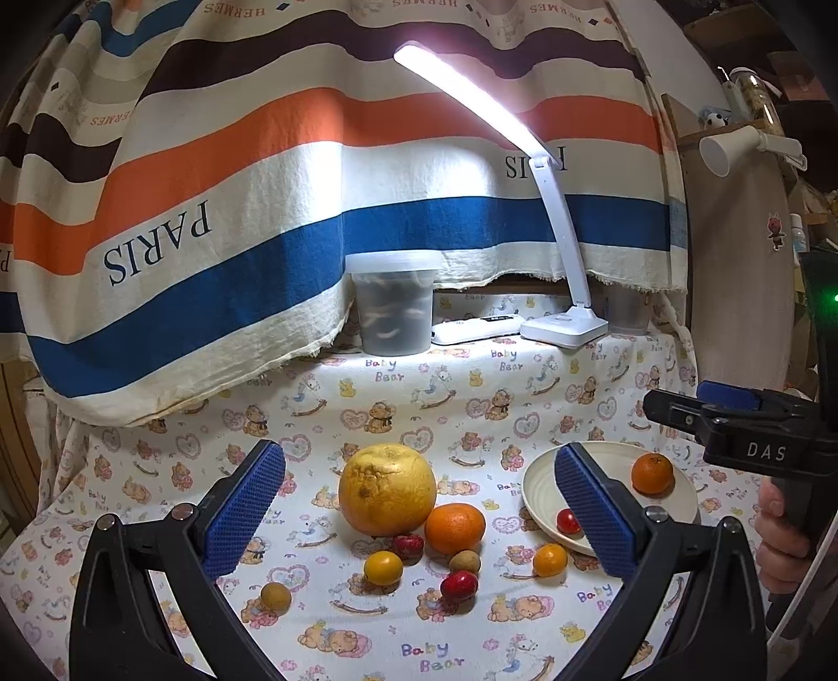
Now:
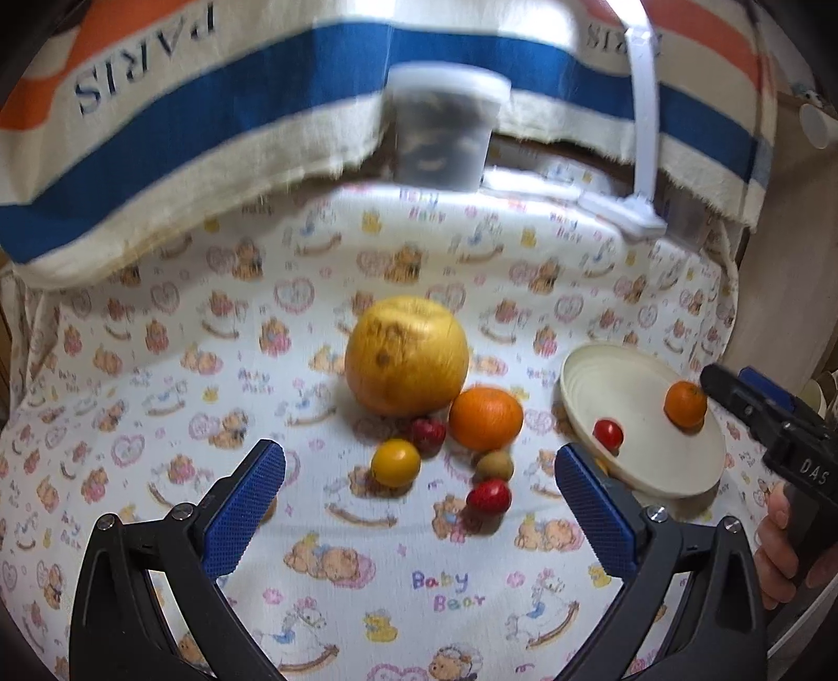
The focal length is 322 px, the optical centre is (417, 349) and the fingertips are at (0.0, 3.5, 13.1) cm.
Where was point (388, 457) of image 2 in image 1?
[375, 562]
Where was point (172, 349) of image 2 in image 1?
[196, 488]
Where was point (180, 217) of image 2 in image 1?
[201, 387]
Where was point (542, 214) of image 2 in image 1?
[484, 355]
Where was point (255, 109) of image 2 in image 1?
[248, 305]
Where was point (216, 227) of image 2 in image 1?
[228, 394]
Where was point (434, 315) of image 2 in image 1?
[402, 455]
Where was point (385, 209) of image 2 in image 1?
[356, 376]
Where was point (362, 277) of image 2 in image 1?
[346, 431]
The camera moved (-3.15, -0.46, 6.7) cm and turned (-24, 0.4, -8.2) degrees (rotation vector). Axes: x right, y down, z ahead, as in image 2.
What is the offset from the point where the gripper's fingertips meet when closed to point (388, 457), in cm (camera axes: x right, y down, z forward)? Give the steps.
In image 1: (375, 562)
Lens distortion: too large to triangulate
Estimated depth ≈ 17.9 cm
Right of the camera ≈ -1.7 cm
Down from the camera ≈ 6.2 cm
Offset = (right, down, depth) - fingertips = (-1.7, 6.2, 17.9) - (0.0, 3.5, 13.1) = (-1.7, 2.7, 4.8) cm
Between the fingers? no
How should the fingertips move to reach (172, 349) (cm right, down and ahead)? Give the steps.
In image 1: (196, 488)
Lens distortion: too large to triangulate
Estimated depth ≈ 24.7 cm
Right of the camera ≈ -23.8 cm
Down from the camera ≈ 0.0 cm
Offset = (right, down, depth) - fingertips = (-23.8, 0.0, 24.7) - (0.0, 3.5, 13.1) = (-23.8, -3.5, 11.6) cm
Between the fingers? no
